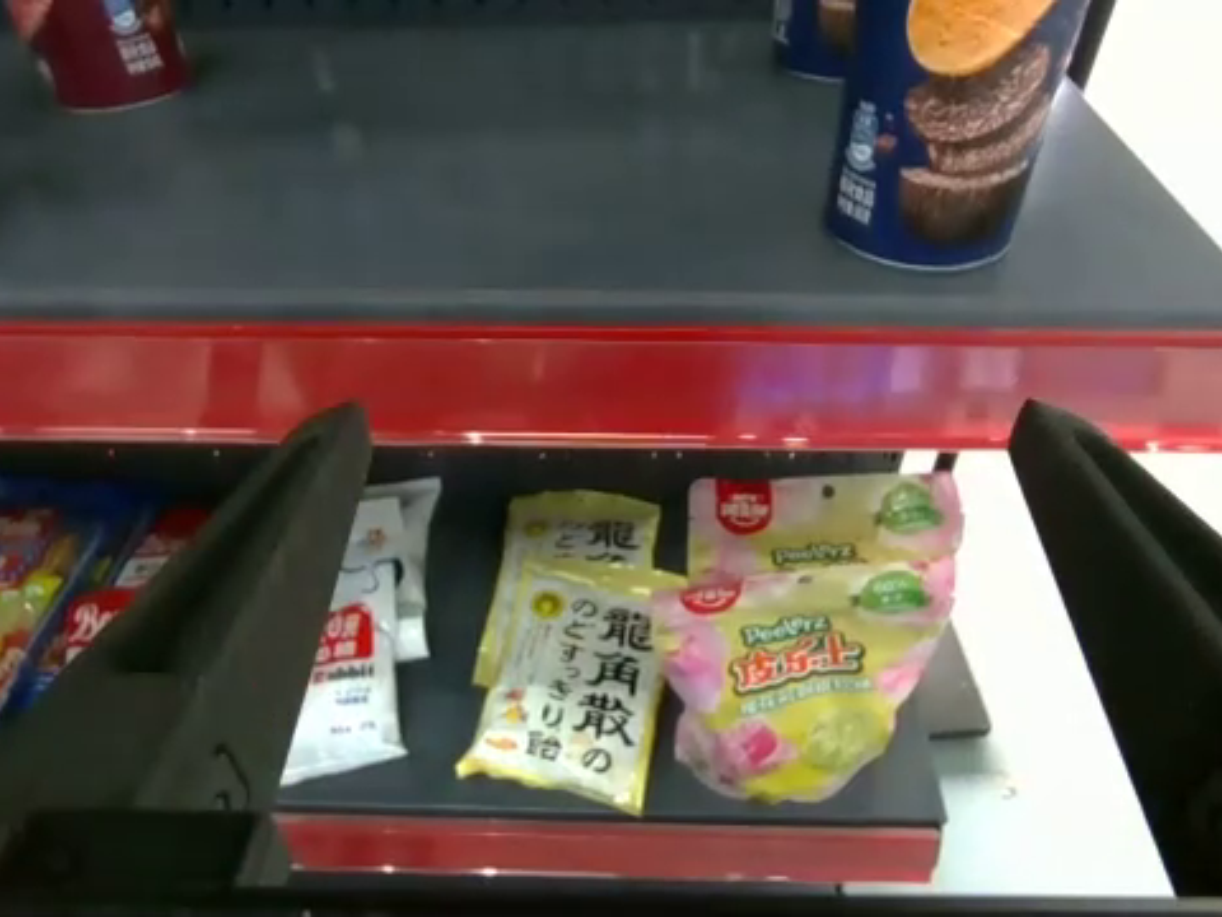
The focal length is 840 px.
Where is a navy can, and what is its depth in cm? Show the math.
Location: (961, 62)
Opposite edges: (843, 106), (1039, 141)
Size in the image = sqrt((1039 - 843)^2 + (141 - 106)^2) = 199 px
Actual size: about 6.0 cm
Distance from the camera = focal length * actual size / size in the image = 840 * 6.0 / 199 = 25.3 cm
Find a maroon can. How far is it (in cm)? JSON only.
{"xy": [105, 47], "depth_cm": 39.1}
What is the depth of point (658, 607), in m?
0.48
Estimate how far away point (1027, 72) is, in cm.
23.8
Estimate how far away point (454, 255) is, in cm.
29.2
